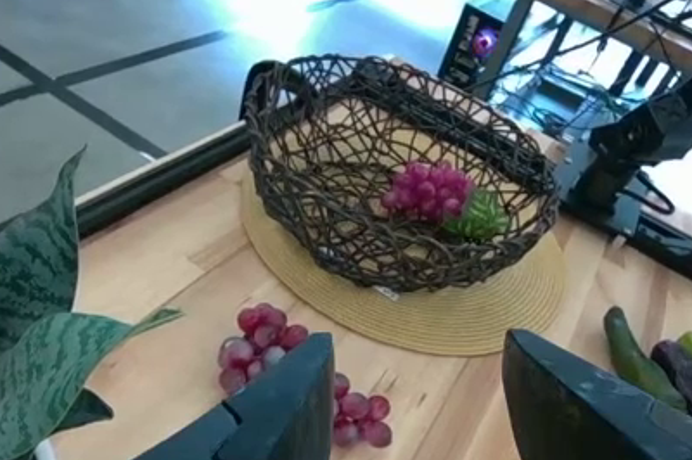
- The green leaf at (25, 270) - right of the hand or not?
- No
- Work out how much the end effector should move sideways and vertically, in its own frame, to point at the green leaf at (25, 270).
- Shift 0.149 m to the left and 0.026 m down.
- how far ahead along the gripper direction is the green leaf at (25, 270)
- 0.114 m along the approach axis.
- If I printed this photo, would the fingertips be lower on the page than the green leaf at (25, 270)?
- Yes.
